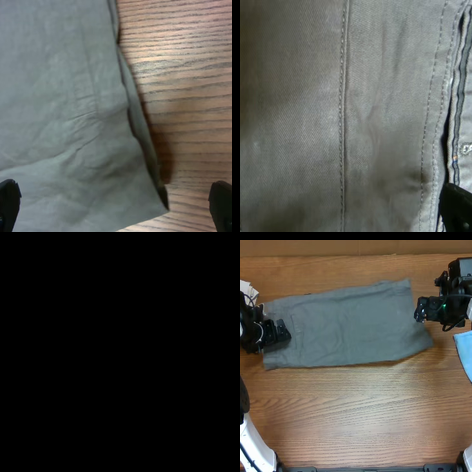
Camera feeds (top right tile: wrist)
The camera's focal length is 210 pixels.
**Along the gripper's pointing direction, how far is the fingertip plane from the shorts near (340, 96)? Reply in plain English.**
Around 1.6 cm to go.

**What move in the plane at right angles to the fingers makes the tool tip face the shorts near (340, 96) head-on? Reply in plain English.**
It needs 0.1 cm right and 4.0 cm up.

